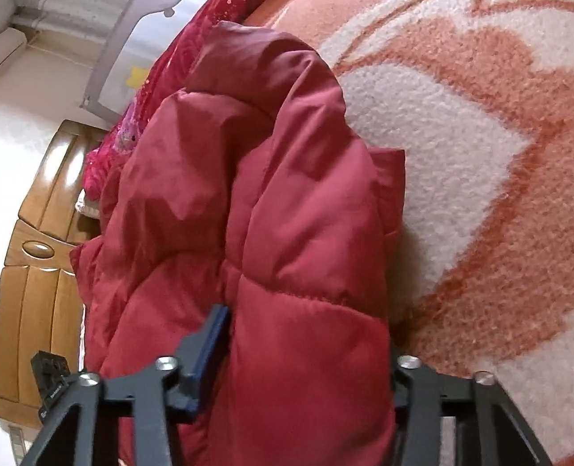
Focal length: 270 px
How far from the camera would you say the surface at (483, 410) is in cm?
In this image, the depth of the surface at (483, 410) is roughly 5.0 cm.
Is it the surface at (422, 313) or the surface at (337, 380) that's closer to the camera?
Weighing the surface at (422, 313) against the surface at (337, 380) for camera distance, the nearer is the surface at (337, 380).
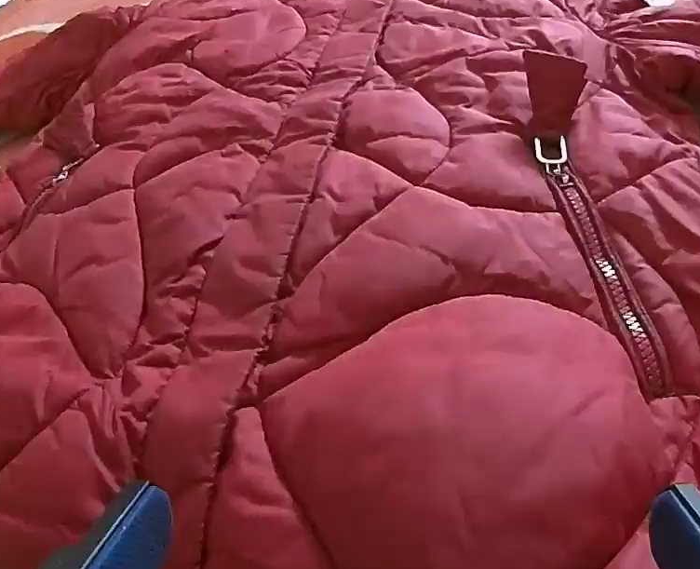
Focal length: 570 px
How far from the camera would you say the surface at (268, 153) is in cm?
In this image, the depth of the surface at (268, 153) is roughly 30.0 cm.
Is it the surface at (398, 129) or the surface at (564, 11) that's closer to the camera?
Weighing the surface at (398, 129) against the surface at (564, 11) for camera distance, the nearer is the surface at (398, 129).
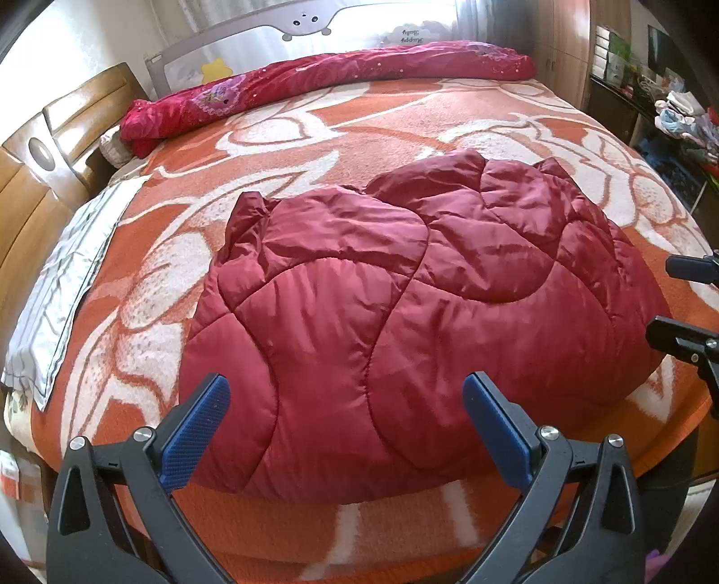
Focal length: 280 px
How far from the camera would you say the surface at (258, 64) is in cm?
In this image, the depth of the surface at (258, 64) is roughly 109.7 cm.
Is it the surface at (408, 509) or the surface at (142, 239) that's closer to the camera?
Weighing the surface at (408, 509) against the surface at (142, 239) for camera distance, the nearer is the surface at (408, 509).
